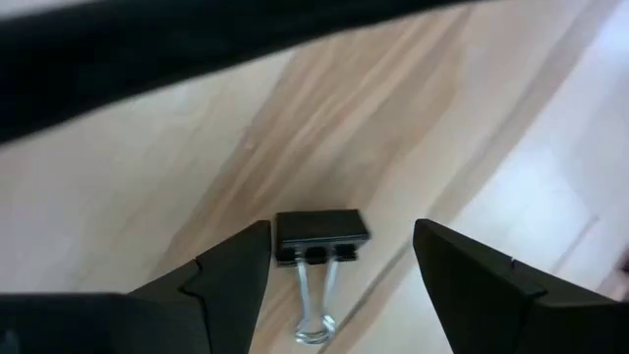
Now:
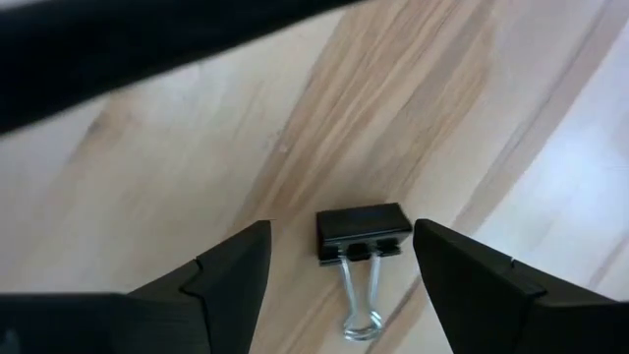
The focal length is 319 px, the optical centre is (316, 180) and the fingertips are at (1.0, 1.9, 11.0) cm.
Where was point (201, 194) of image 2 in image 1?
[159, 188]
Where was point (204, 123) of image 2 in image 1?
[168, 114]
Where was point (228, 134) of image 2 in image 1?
[192, 127]
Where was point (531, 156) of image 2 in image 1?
[490, 172]
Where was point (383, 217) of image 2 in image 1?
[344, 222]
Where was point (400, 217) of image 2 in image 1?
[359, 224]
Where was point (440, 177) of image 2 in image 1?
[402, 187]
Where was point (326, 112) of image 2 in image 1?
[296, 113]
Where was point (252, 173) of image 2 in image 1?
[213, 169]
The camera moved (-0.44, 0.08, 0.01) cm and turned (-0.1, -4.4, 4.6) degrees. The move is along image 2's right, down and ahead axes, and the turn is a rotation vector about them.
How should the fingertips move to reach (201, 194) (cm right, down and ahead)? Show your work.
Same point in image 1: (159, 188)
Lens distortion: small
With the camera's turn undone = (159, 188) rotated by (0.1, 4.4, -4.6) degrees = (189, 198)
Disparity in x = 189 - 201 = -12 px
Pixels from centre = 189 - 316 = -127 px
Depth = (focal length · move right - pixels from centre · move ahead) / disparity = (319 · (-0.44) - (-127) · 0.01) / (-12) = (-140.36 - (-1.27)) / (-12) = -139.09 / (-12) = 11.6 cm
Right of the camera = (x - centre x) · depth / focal length = (201 - 316) · 11.6 / 319 = -4.2 cm
Down from the camera = (y - centre y) · depth / focal length = (194 - 180) · 11.6 / 319 = 0.5 cm
From the fingertips = (right, down, depth) - fingertips = (-4.2, 0.5, 11.6) - (1.0, 1.9, 11.0) = (-5.2, -1.4, 0.6) cm
Between the fingers? no
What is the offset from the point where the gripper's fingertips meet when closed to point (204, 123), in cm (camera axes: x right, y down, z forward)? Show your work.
Same point in image 1: (168, 114)
Lens distortion: small
With the camera's turn undone = (168, 114) rotated by (0.1, 4.4, -4.6) degrees = (192, 126)
Disparity in x = 192 - 204 = -12 px
Pixels from centre = 192 - 316 = -124 px
Depth = (focal length · move right - pixels from centre · move ahead) / disparity = (319 · (-0.44) - (-124) · 0.01) / (-12) = (-140.36 - (-1.24)) / (-12) = -139.12 / (-12) = 11.6 cm
Right of the camera = (x - centre x) · depth / focal length = (204 - 316) · 11.6 / 319 = -4.1 cm
Down from the camera = (y - centre y) · depth / focal length = (123 - 180) · 11.6 / 319 = -2.1 cm
From the fingertips = (right, down, depth) - fingertips = (-4.1, -2.1, 11.6) - (1.0, 1.9, 11.0) = (-5.1, -4.0, 0.6) cm
Between the fingers? no
